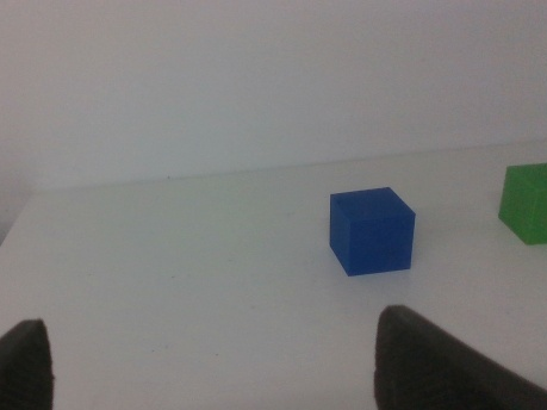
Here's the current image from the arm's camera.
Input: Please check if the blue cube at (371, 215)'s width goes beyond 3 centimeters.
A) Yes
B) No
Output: A)
